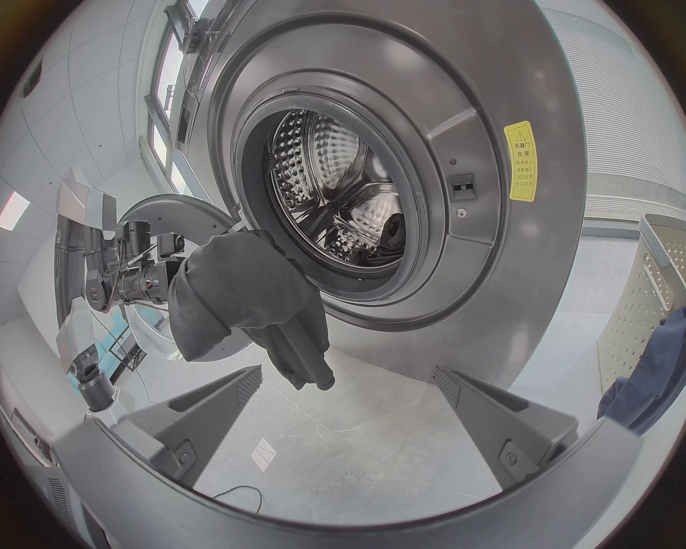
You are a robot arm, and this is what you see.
Operator: Is it the case that the spot at pixel <340, 224> is closer to the camera than the spot at pixel <396, 109>?
[A] Yes
[B] No
Robot: [B]
Operator: Give me the range from the camera to the spot at pixel <338, 204>.
[A] 579 mm
[B] 287 mm
[C] 1171 mm
Robot: [A]
Operator: Which one's further back, the spot at pixel <397, 347> or the spot at pixel <318, 182>?
[A] the spot at pixel <397, 347>
[B] the spot at pixel <318, 182>
Robot: [B]
